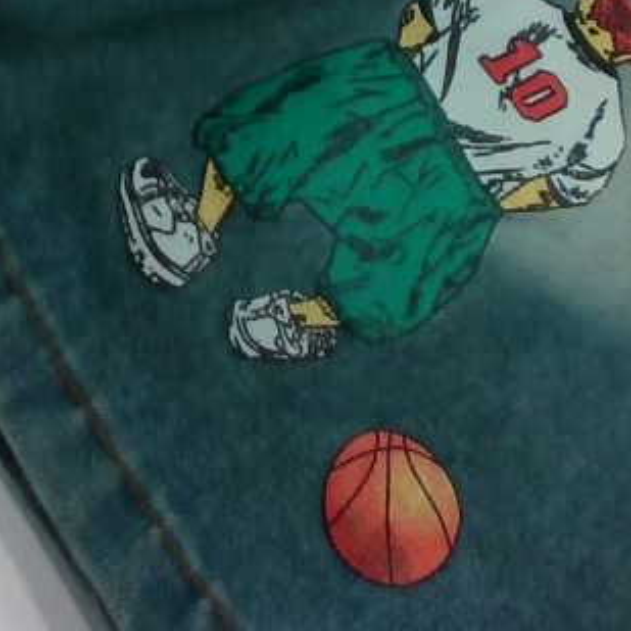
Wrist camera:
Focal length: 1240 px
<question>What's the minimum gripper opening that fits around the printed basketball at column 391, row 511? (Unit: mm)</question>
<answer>about 26 millimeters</answer>
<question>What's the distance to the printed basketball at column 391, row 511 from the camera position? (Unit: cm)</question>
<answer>about 22.3 centimeters</answer>
